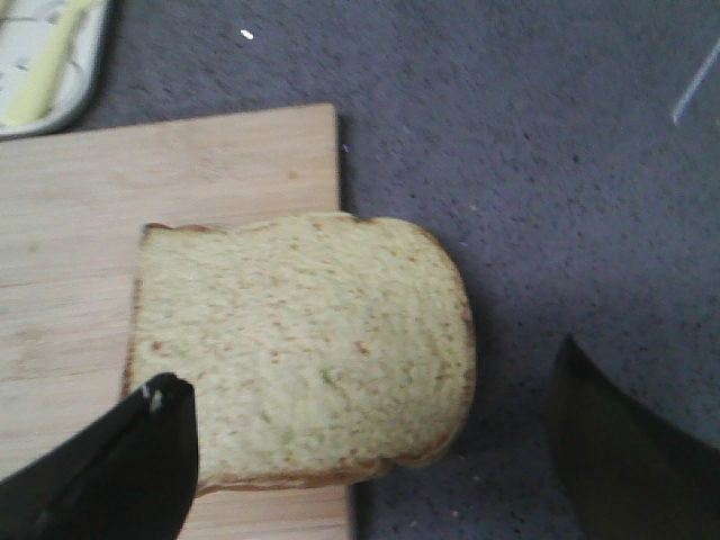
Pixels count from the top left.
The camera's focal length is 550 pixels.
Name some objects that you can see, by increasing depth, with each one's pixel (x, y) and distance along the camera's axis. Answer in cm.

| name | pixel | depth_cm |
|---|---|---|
| bread slice | [327, 348] | 22.8 |
| wooden cutting board | [74, 208] | 28.2 |
| pale yellow utensil | [32, 100] | 32.0 |
| white tray | [25, 25] | 35.2 |

